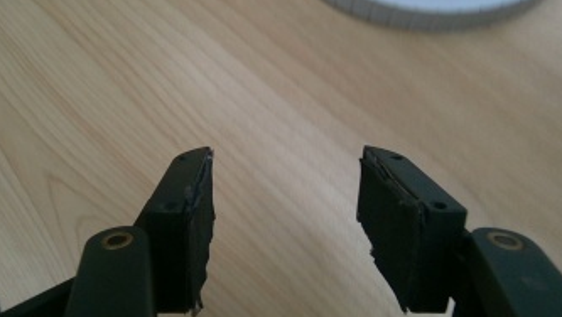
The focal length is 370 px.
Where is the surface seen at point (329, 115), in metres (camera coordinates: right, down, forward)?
(0.024, -0.021, 0.181)

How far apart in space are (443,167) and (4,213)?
21.0cm

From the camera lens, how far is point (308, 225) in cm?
16.5

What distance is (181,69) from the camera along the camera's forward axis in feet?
0.63

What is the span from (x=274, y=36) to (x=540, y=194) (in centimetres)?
14.5

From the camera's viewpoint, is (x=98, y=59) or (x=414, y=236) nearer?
(x=414, y=236)

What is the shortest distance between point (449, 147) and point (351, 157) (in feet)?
0.15

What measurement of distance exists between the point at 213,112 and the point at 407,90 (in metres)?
0.10

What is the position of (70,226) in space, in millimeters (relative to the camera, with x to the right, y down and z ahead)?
(-100, 32, 167)

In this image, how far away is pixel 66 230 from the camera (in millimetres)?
166

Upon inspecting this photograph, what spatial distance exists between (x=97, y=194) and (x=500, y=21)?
220 millimetres

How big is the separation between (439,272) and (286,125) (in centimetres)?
11.6

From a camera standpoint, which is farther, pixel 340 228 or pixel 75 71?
pixel 75 71

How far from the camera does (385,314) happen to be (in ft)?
0.50

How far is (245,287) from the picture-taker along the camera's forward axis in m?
0.16

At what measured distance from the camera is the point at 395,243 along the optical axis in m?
0.08

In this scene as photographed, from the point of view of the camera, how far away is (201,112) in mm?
183

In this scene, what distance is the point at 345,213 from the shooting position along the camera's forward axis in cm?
16.6

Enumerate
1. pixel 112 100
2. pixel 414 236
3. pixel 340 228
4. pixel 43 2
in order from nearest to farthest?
pixel 414 236 → pixel 340 228 → pixel 112 100 → pixel 43 2

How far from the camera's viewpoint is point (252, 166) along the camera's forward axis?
174mm

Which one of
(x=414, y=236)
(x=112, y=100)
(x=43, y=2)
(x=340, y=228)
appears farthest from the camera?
(x=43, y=2)

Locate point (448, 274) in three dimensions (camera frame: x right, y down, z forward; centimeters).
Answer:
(3.3, 2.3, 7.5)
